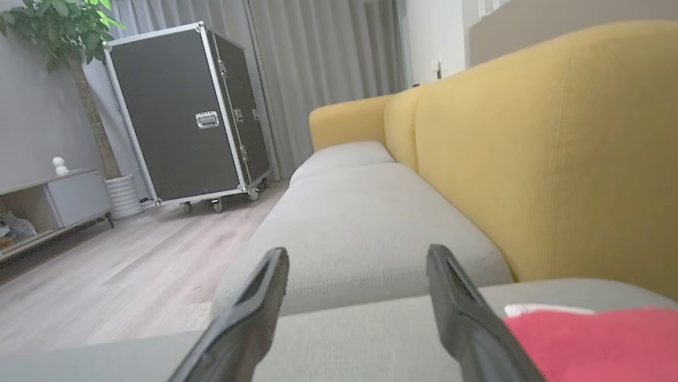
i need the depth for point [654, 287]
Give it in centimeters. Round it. Roughly 50cm.
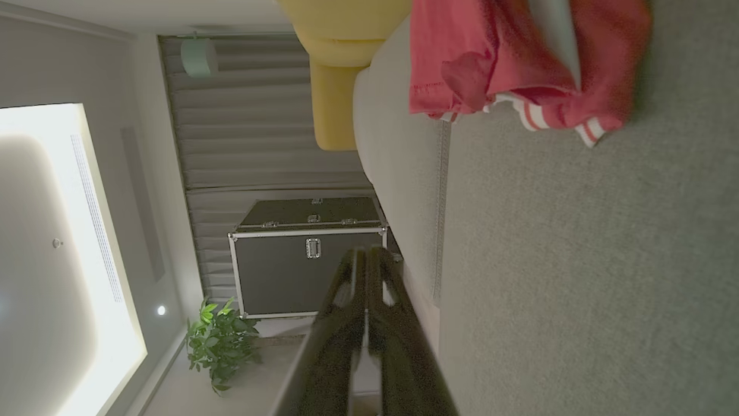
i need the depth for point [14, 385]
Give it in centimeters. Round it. Roughly 182cm.
